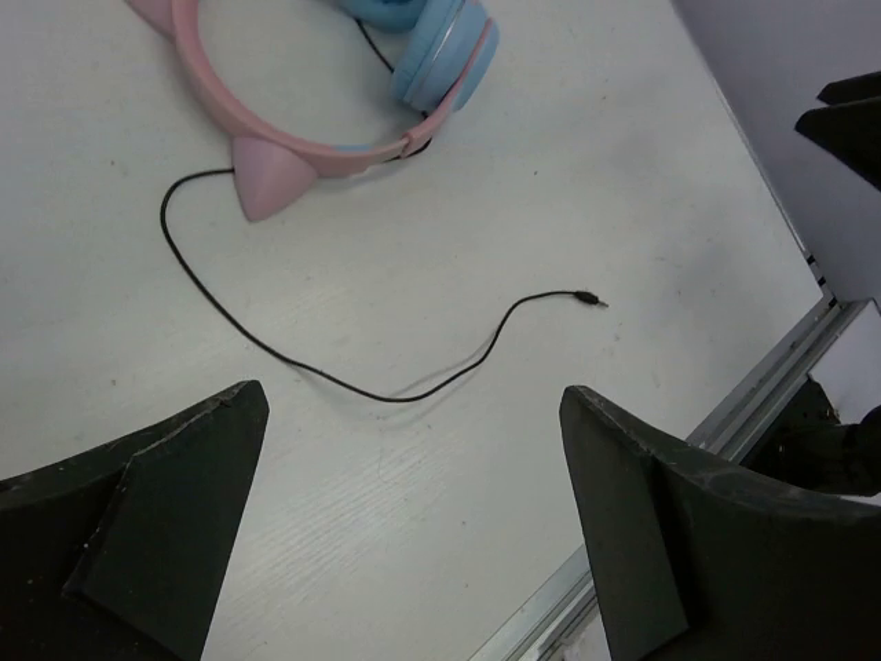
Estimate how far from the lens the pink triangular cat ear at (273, 175) is. Answer in meters. Just the number. -> 0.324
need width of the pink triangular cat ear at (273, 175)
Answer in meters. Just the number. -> 0.049
